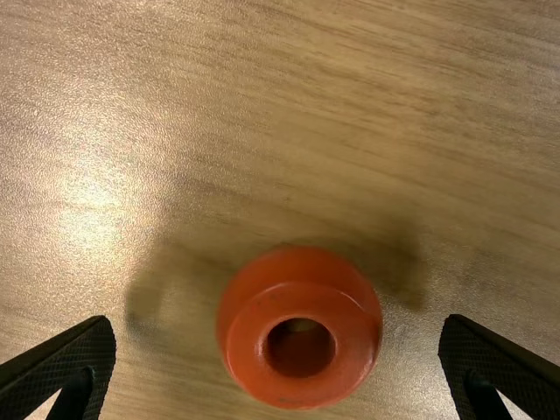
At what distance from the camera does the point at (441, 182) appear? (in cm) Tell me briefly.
About 9.0 cm from the camera.

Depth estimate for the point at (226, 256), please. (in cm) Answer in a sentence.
The depth is 9.6 cm.

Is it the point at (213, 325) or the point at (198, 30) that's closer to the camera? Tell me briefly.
Going with the point at (198, 30).

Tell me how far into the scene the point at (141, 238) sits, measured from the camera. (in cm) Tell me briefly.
About 9.5 cm.

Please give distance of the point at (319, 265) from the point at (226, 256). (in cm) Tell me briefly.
Roughly 2.8 cm in a straight line.

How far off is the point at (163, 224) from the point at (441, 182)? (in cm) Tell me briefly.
roughly 7.6 cm

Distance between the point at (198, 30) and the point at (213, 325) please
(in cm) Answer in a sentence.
I'd say 8.1 cm.

